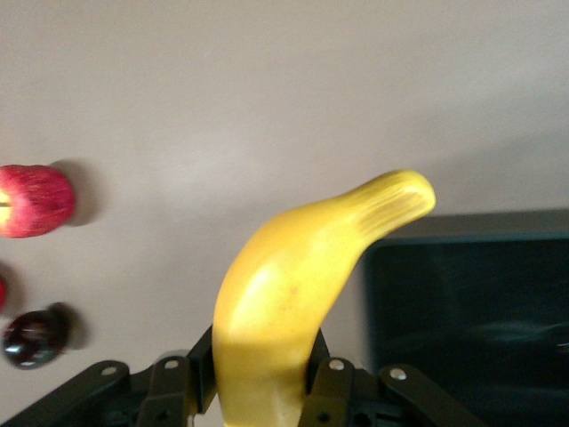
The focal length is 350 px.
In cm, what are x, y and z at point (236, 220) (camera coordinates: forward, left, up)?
(32.3, 4.8, -0.3)

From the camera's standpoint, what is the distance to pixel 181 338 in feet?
1.193

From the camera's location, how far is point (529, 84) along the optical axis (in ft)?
0.823

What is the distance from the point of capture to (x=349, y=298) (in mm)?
315

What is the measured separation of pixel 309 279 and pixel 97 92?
0.317m

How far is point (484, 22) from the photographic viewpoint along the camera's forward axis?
0.817 feet

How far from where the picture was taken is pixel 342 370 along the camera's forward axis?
114mm

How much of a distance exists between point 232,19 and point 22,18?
212 mm

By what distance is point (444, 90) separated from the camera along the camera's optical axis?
0.865ft

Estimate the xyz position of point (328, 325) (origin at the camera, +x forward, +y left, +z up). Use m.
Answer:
(0.325, -0.039, -0.102)

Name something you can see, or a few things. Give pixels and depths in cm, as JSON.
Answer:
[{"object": "curved yellow banana", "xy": [293, 294], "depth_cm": 11.7}]

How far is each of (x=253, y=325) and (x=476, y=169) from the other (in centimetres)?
23.2

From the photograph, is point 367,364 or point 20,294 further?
point 20,294

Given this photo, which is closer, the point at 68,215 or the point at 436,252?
the point at 436,252

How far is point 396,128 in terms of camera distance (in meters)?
0.277

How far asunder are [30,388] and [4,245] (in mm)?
188

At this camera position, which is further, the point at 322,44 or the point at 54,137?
the point at 54,137

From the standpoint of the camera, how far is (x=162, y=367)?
0.115 meters
